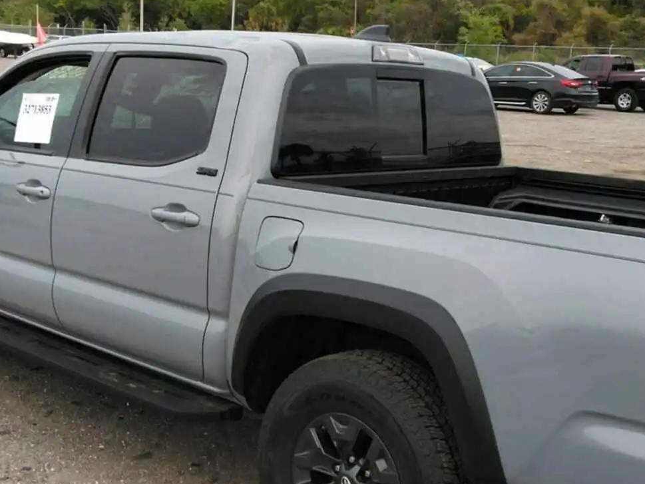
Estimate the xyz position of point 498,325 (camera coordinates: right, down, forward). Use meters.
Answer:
(0.49, 0.23, 2.54)

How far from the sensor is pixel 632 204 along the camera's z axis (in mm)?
3929

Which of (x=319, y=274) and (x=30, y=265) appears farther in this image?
(x=30, y=265)

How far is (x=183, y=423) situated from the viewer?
4.52m

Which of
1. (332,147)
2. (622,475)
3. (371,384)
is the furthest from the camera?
(332,147)

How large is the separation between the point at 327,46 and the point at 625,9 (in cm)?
8215

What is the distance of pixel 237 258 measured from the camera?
325 centimetres

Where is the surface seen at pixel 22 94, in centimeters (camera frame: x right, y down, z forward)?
(-142, -69, 442)

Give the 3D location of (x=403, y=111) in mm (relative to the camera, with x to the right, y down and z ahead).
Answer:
(347, -559, 3973)

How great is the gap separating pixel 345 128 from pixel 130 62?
98 cm

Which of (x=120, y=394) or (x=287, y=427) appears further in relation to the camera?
(x=120, y=394)

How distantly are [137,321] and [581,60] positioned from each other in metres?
28.3

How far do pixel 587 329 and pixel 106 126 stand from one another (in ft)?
7.61

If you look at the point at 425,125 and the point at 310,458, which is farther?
the point at 425,125

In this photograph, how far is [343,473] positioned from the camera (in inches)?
118

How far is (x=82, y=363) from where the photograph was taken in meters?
3.91

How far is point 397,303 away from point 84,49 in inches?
83.5

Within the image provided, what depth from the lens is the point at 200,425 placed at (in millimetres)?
4546

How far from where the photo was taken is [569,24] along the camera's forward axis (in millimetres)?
77040

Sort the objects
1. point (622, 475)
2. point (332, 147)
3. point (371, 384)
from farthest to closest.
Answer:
point (332, 147) → point (371, 384) → point (622, 475)

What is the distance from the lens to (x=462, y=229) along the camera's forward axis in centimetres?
267

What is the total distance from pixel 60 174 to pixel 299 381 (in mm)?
1586

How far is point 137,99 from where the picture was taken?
3.82m
